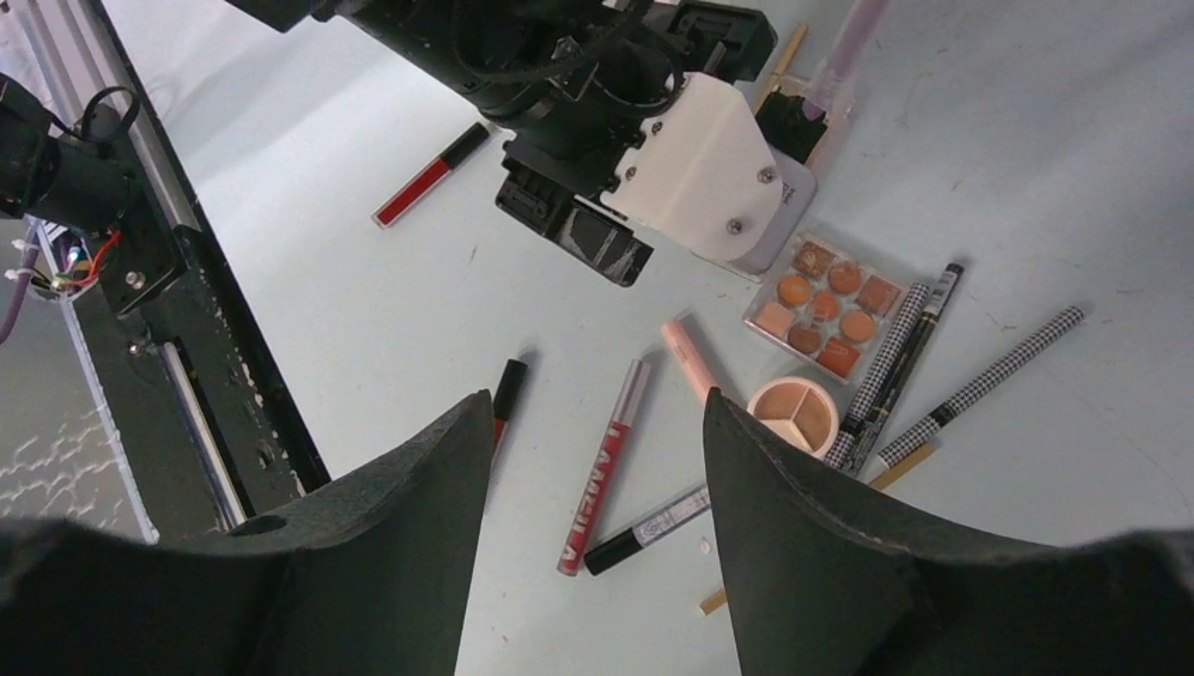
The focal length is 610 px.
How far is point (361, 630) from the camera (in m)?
0.068
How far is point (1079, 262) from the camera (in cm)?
32.8
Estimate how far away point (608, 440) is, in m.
0.359
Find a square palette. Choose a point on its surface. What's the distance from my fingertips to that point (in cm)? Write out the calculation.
Where the fingertips would meet: at (595, 407), depth: about 14.9 cm
Square palette: at (827, 302), depth: about 35.0 cm
Ahead = object depth - fingertip depth = 35.0 - 14.9 = 20.1 cm
Right of the fingertips: about 13.2 cm
Down from the fingertips: about -3.8 cm
Total distance = sqrt(ahead^2 + right^2 + down^2) = sqrt(20.1^2 + 13.2^2 + (-3.8)^2) = 24.3 cm
